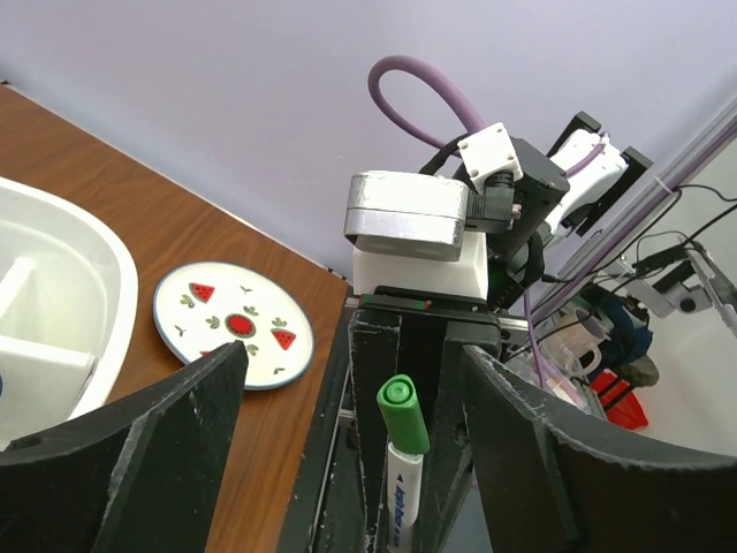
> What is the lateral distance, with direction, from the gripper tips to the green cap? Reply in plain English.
Close to 1.4 centimeters right.
